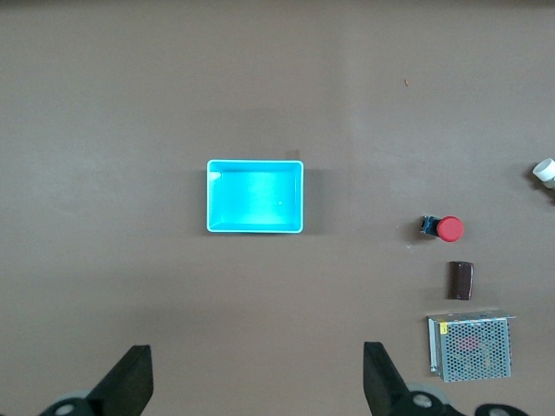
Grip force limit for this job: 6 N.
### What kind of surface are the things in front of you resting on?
They are resting on a plain, flat, greyish-brown surface.

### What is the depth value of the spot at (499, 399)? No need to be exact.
I'd say 607 mm.

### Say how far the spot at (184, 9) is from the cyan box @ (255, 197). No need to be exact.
Best guess: 335 mm.

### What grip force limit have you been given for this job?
The grip force limit for this job is 6 N.

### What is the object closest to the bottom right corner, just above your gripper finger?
It is a metal box with a perforated casing and a small yellow label, which looks like a power supply.

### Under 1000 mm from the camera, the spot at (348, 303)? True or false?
True

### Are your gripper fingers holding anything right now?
No, there is nothing between my gripper fingers.

